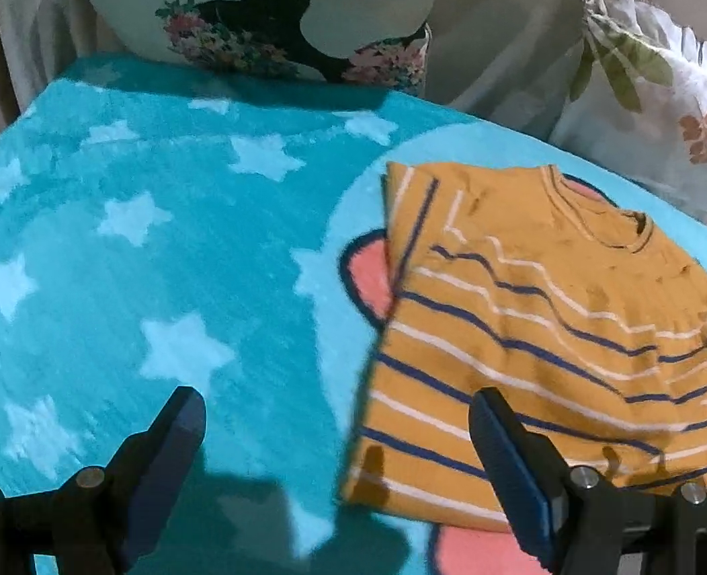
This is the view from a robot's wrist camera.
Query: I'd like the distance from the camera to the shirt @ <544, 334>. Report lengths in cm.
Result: Depth: 21.7 cm.
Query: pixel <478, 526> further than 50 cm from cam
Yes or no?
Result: no
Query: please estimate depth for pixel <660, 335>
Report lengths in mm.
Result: Its depth is about 245 mm.
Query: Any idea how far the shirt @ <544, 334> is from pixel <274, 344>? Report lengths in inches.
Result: That's roughly 6.2 in.
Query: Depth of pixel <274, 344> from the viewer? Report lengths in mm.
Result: Maybe 237 mm.
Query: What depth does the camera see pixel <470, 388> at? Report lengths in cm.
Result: Approximately 21.8 cm.
